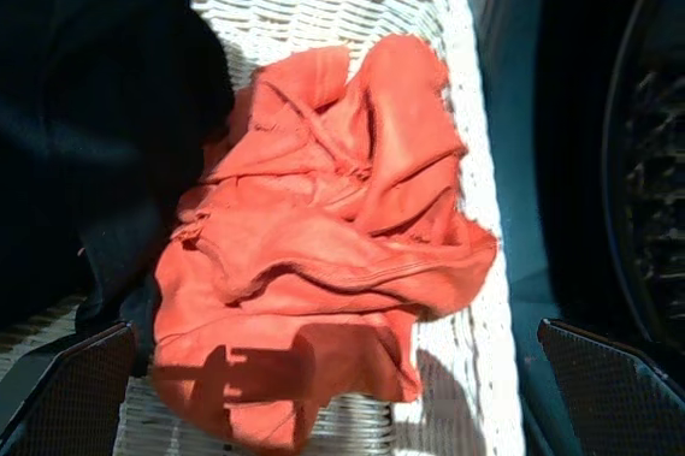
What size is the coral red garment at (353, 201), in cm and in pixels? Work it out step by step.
Actual size ≈ 20.3 cm
Edges: (226, 438), (433, 54)
Size in the image = √((433 − 226)² + (438 − 54)²) = 436 px
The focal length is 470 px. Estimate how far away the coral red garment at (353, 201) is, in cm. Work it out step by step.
Distance = focal length × actual size ÷ size in the image = 470 × 20.3 ÷ 436 = 21.9 cm
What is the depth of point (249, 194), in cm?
22.6
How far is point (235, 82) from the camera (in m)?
0.268
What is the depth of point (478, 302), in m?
0.208
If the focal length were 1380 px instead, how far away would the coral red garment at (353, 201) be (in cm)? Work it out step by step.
Distance = focal length × actual size ÷ size in the image = 1380 × 20.3 ÷ 436 = 64.3 cm
